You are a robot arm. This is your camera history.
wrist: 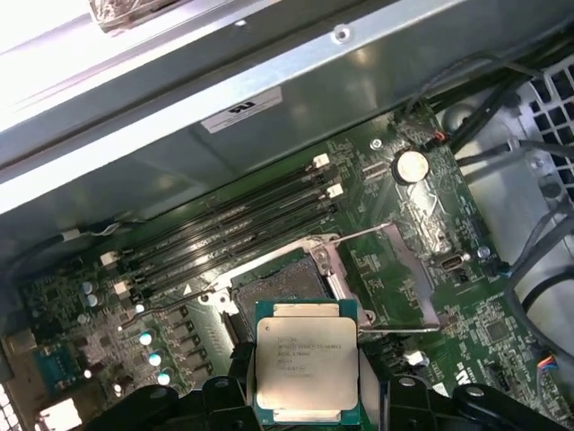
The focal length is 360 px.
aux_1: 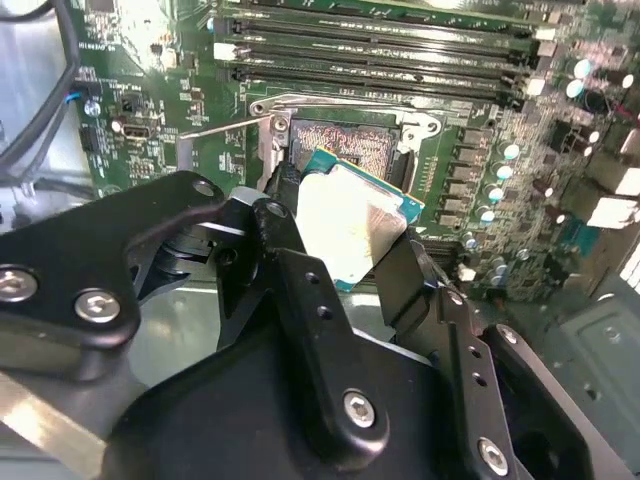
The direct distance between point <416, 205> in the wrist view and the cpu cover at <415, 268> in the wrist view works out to 4.2 cm.
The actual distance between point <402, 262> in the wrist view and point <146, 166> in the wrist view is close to 17.0 cm.
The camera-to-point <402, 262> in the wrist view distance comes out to 23.6 cm.
